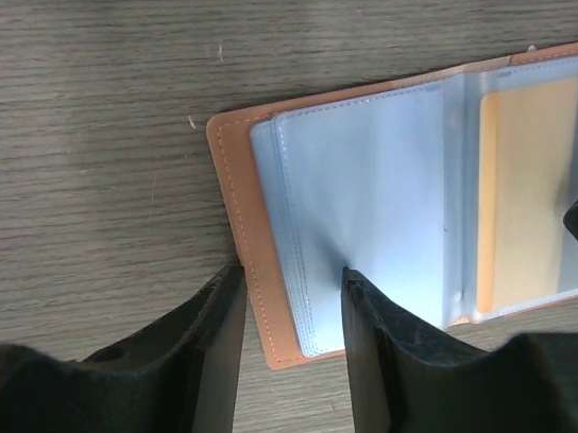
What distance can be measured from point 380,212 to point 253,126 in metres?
0.053

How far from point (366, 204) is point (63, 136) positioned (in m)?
0.098

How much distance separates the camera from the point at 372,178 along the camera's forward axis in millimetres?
141

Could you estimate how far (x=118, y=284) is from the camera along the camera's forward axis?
0.485 feet

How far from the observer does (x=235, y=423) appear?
18.0cm

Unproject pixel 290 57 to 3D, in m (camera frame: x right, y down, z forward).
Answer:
(0.001, -0.048, 0.128)

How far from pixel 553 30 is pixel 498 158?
0.044 metres

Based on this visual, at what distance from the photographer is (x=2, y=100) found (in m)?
0.122

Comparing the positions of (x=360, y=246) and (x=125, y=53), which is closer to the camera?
(x=125, y=53)

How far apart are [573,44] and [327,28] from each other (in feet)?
0.275

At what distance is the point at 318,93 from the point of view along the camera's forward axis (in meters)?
0.133

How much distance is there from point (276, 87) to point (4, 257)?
0.105 meters

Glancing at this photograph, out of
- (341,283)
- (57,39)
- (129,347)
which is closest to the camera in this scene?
(129,347)

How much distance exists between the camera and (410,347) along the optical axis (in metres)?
0.077

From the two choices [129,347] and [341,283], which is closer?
[129,347]

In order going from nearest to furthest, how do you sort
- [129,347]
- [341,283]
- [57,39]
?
[129,347] < [57,39] < [341,283]

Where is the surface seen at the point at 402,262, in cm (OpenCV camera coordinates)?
(4.3, 1.8, 15.7)

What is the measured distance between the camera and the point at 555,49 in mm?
137

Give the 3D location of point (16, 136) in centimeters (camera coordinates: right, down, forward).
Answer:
(-8.1, -2.4, 12.6)

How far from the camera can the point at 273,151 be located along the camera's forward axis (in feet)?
0.437

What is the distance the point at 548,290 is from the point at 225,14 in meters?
0.161

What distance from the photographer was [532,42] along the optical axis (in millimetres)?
136
